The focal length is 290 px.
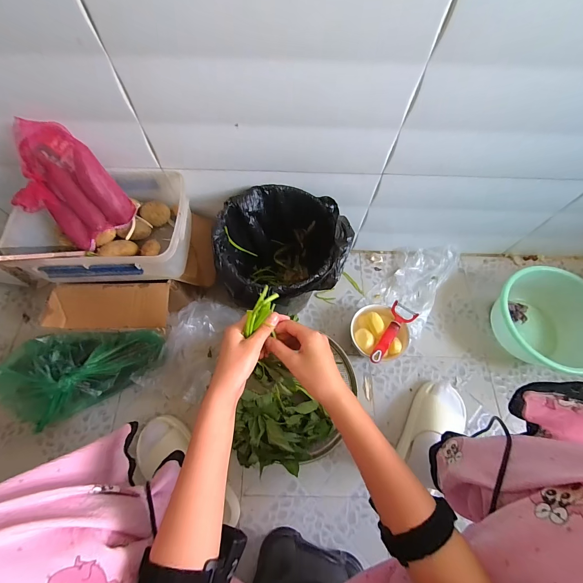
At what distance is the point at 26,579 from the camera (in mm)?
225

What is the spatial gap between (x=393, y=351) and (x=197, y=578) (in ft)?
1.783

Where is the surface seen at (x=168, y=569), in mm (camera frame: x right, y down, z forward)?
(-114, 259, 267)

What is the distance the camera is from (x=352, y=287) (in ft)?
2.709

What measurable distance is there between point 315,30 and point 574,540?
839 millimetres

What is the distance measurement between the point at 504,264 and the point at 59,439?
4.174 ft

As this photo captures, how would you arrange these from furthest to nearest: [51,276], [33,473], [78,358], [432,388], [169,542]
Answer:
[432,388] → [78,358] → [51,276] → [33,473] → [169,542]

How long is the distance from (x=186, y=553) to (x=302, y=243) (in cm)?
60.6

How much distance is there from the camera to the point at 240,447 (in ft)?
1.774

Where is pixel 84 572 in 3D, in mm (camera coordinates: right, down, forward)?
(-186, 252, 256)

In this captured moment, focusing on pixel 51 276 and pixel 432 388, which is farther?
pixel 432 388

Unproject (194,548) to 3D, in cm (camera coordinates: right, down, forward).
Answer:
(-9.5, 25.2, 28.1)

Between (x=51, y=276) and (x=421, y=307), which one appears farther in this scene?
(x=421, y=307)

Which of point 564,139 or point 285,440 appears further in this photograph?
point 564,139

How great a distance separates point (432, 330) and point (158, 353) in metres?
0.705

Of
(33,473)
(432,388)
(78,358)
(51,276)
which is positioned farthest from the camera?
(432,388)

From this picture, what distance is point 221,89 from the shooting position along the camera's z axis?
582 mm

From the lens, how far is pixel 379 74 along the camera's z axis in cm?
60.7

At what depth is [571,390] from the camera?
363 millimetres

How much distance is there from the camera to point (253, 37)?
0.570 m

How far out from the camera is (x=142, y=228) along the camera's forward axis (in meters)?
0.607

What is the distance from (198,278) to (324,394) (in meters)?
0.414

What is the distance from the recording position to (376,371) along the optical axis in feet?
2.425
